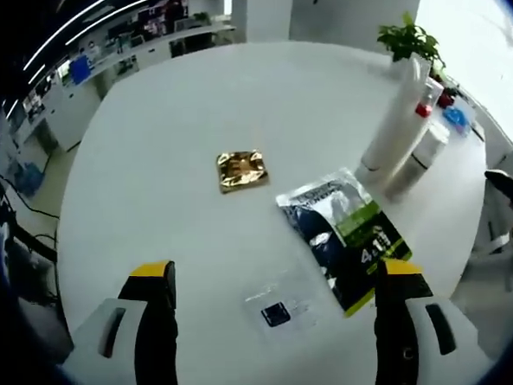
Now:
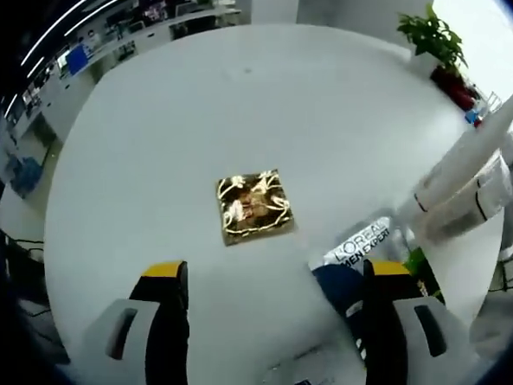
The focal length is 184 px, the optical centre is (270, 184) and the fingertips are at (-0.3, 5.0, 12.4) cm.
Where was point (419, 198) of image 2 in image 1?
[364, 161]
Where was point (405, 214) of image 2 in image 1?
[358, 175]
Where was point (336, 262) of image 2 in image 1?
[299, 203]
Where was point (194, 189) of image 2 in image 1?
[200, 161]
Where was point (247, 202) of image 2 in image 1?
[237, 167]
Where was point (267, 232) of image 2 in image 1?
[250, 185]
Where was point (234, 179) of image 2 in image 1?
[228, 154]
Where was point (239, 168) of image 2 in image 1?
[231, 147]
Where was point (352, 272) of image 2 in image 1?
[312, 210]
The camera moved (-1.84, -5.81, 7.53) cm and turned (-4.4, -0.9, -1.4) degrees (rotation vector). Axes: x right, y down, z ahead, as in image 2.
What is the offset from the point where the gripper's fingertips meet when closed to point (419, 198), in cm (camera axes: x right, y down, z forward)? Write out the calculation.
Match in image 1: (364, 161)
Lens distortion: too large to triangulate
Estimated depth ≈ 13.3 cm
Right of the camera ≈ 14.3 cm
Down from the camera ≈ 1.3 cm
From the fingertips = (right, down, depth) - fingertips = (14.3, 1.3, 13.3) - (-0.3, 5.0, 12.4) = (14.6, -3.7, 0.9) cm
Between the fingers? no
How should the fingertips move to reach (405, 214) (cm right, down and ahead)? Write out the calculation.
Match in image 1: (358, 175)
Lens distortion: too large to triangulate
Estimated depth ≈ 15.7 cm
Right of the camera ≈ 14.6 cm
Down from the camera ≈ 3.2 cm
From the fingertips = (right, down, depth) - fingertips = (14.6, 3.2, 15.7) - (-0.3, 5.0, 12.4) = (14.9, -1.8, 3.3) cm
Between the fingers? no
